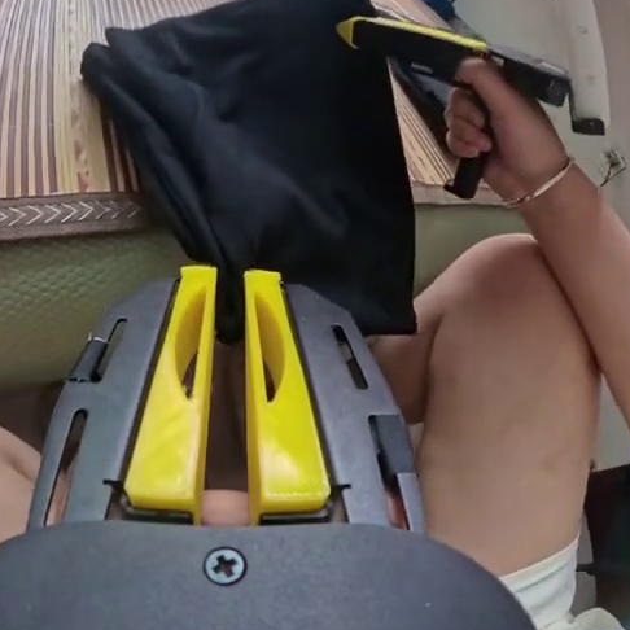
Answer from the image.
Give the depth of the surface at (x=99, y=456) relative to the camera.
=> 61 millimetres
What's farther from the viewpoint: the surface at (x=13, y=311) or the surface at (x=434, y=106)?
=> the surface at (x=434, y=106)
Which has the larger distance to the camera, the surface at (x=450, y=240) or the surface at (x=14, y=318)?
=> the surface at (x=450, y=240)
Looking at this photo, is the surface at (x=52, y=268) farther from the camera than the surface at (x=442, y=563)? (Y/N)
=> Y
